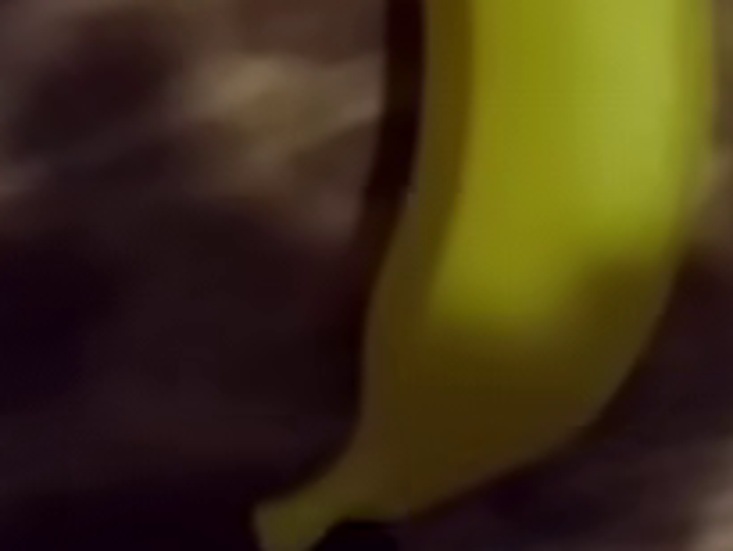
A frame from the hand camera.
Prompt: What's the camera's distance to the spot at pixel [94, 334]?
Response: approximately 7.2 inches

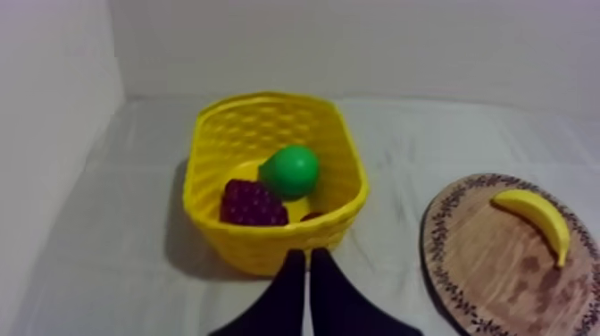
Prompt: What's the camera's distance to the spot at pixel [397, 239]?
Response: approximately 16.9 inches

